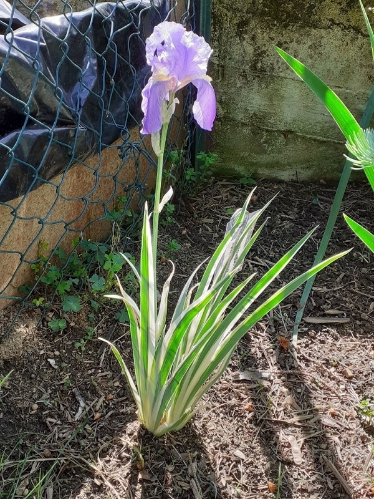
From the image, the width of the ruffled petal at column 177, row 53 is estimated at 7.7 centimetres.
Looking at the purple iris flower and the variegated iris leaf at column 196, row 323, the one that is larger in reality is the variegated iris leaf.
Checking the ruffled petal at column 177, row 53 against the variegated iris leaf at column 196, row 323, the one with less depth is the ruffled petal.
